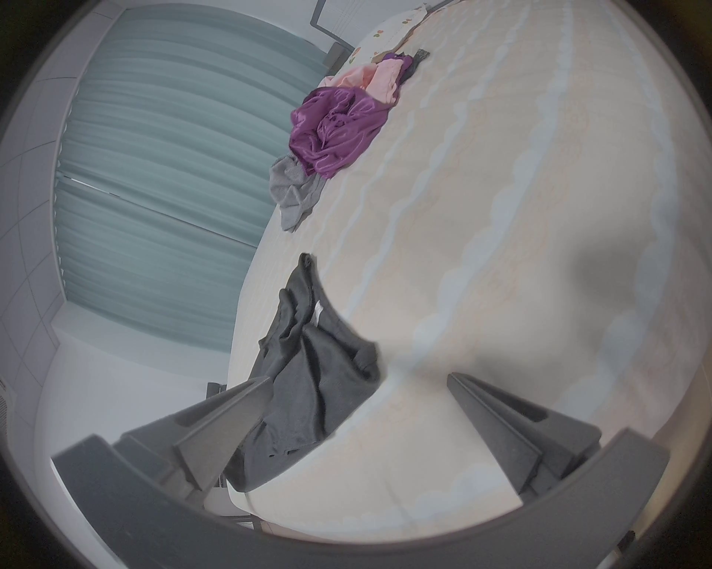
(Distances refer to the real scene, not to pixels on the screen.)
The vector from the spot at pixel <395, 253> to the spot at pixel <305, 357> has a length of 5.1 inches.
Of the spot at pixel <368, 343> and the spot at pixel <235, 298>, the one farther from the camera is the spot at pixel <235, 298>.
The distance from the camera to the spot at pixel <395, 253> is 5.6 inches.
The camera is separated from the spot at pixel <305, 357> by 7.0 inches.
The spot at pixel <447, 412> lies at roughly 3.1 inches from the camera.
